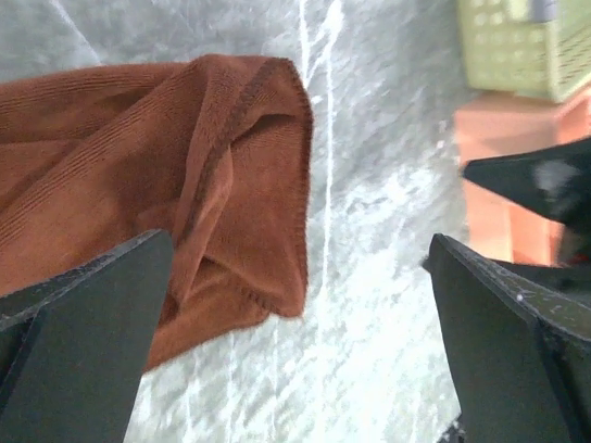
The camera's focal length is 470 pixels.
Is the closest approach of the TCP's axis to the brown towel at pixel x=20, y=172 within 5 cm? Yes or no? No
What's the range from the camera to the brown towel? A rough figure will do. 19 cm
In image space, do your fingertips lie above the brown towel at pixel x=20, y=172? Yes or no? No
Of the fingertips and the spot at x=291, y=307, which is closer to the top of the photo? The fingertips
